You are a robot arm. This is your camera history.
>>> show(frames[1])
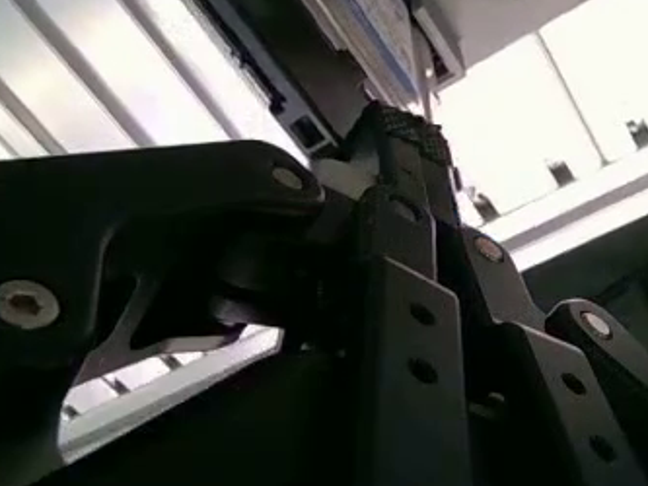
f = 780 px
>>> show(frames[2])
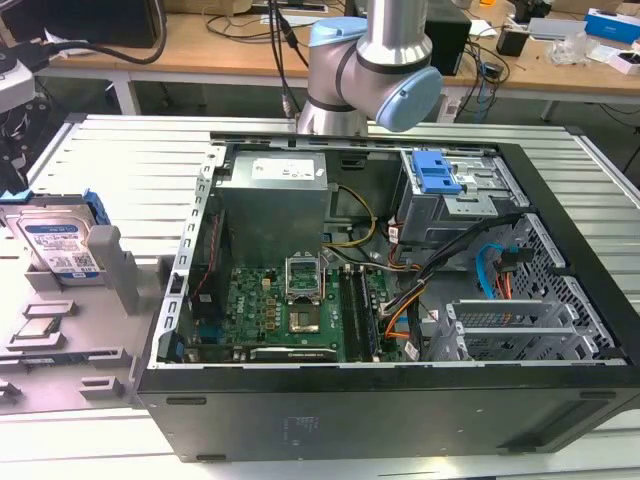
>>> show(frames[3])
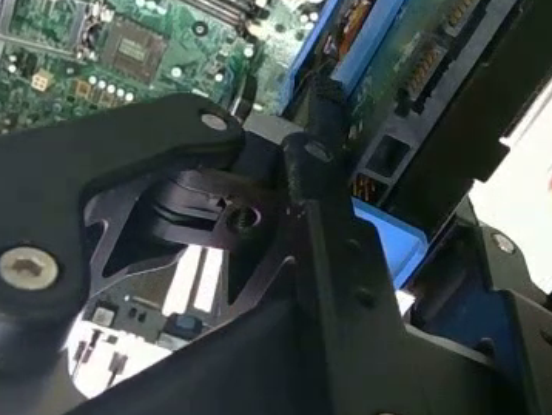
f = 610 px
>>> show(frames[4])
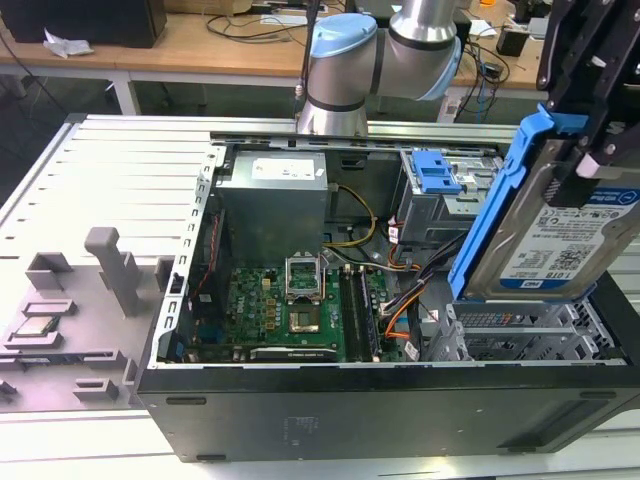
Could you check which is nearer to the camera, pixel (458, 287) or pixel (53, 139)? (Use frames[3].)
Pixel (53, 139).
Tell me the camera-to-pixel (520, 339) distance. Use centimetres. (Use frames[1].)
9.9 cm.
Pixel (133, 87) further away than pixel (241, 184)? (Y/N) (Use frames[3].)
Y.
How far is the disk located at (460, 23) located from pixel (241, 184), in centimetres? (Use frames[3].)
4.9 cm.
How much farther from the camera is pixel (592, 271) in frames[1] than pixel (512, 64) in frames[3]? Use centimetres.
127.2 cm.
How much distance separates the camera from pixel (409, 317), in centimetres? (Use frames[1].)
9.2 cm.
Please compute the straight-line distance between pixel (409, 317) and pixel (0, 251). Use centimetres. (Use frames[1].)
4.5 cm.
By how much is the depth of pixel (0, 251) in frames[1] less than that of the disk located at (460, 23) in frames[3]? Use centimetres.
2.8 cm.
